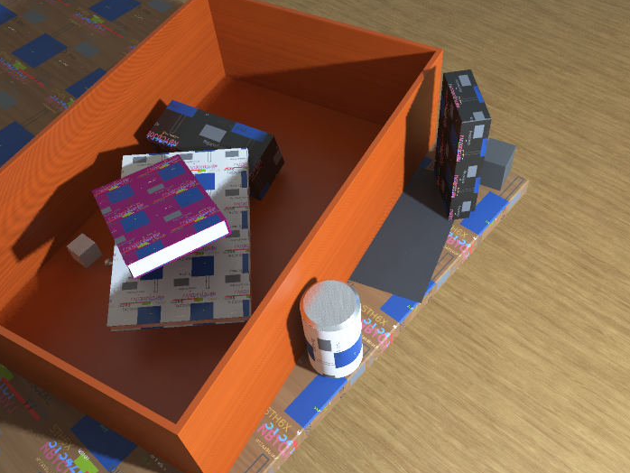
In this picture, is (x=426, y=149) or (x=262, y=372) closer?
(x=262, y=372)

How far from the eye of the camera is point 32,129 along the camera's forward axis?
1.093m

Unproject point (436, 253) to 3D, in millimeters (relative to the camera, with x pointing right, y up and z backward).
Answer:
(165, -23, -871)

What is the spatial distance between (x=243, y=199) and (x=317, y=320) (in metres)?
0.237

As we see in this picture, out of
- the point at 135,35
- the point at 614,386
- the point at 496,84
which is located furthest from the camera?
the point at 496,84

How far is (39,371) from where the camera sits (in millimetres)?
702

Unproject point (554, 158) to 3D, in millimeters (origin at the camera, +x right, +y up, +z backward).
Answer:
(830, 270, -2213)

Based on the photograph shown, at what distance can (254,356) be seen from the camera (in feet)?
2.172

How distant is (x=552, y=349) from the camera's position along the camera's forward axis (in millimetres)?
1780

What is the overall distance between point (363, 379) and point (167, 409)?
1.072m

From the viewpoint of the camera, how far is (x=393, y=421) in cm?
169.2

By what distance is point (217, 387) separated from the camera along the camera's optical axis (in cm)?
60.7

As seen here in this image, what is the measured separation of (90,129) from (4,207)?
0.160 meters

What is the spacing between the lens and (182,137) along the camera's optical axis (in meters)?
0.940

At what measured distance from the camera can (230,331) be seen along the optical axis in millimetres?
820

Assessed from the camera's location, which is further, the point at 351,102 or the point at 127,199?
the point at 351,102

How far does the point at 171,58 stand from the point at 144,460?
59.0 centimetres

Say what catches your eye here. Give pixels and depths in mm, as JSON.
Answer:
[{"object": "book", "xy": [160, 215], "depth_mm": 762}, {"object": "cube", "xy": [84, 250], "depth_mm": 883}, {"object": "can", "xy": [332, 328], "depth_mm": 677}, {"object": "block", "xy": [496, 163], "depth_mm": 894}]
